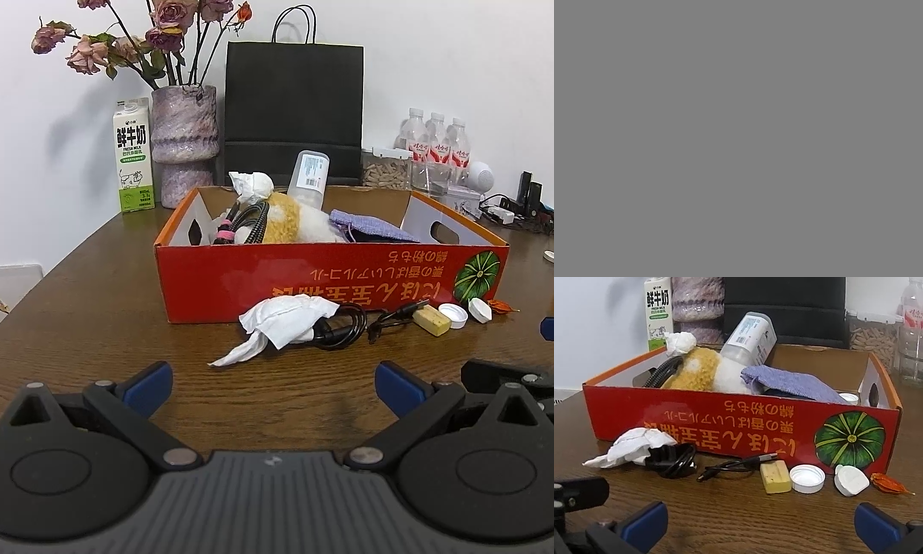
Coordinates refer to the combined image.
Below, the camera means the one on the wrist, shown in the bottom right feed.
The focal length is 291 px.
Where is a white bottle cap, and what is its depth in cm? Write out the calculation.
Location: (807, 479)
Edges: (790, 479), (824, 479)
Apparent span = 824 - 790 = 34 px
Physical span: about 2.9 cm
Depth = focal length * physical span / apparent span = 291 * 2.9 / 34 = 24.8 cm
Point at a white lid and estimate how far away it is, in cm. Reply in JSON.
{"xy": [851, 480], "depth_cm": 23.2}
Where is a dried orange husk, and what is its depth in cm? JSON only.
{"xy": [890, 483], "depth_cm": 22.8}
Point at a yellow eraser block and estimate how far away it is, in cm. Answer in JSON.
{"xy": [775, 476], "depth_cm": 23.6}
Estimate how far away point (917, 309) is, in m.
0.508
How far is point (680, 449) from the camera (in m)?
0.256
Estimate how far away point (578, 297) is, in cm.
78.9
